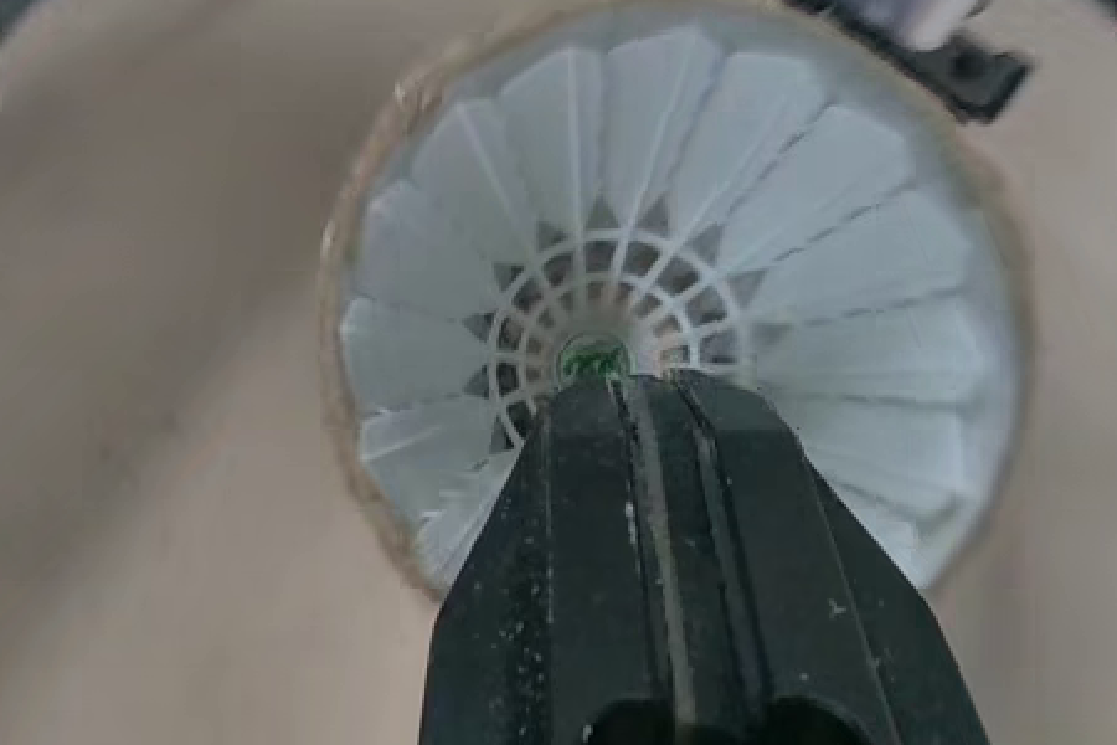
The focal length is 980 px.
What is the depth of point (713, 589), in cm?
6.3
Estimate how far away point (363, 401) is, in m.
0.11
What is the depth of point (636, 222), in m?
0.11
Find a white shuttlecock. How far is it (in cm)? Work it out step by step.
Position in the image: (807, 234)
Endpoints: (318, 294), (1023, 279)
Span in pixels = sqrt((1023 - 318)^2 + (294 - 279)^2) = 705 px
Real span ≈ 7.6 cm
Distance from the camera = focal length * real span / span in pixels = 980 * 7.6 / 705 = 10.6 cm
